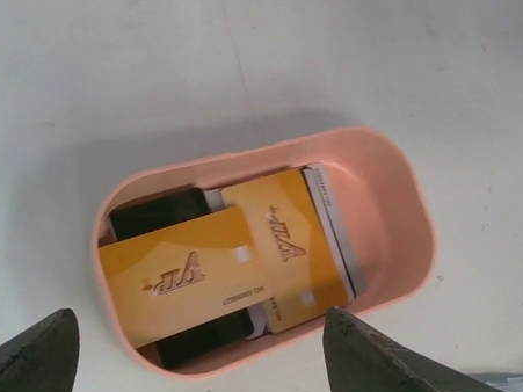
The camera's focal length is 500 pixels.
| claw tip to the pink tray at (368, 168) distance (millimeters) | 204 |
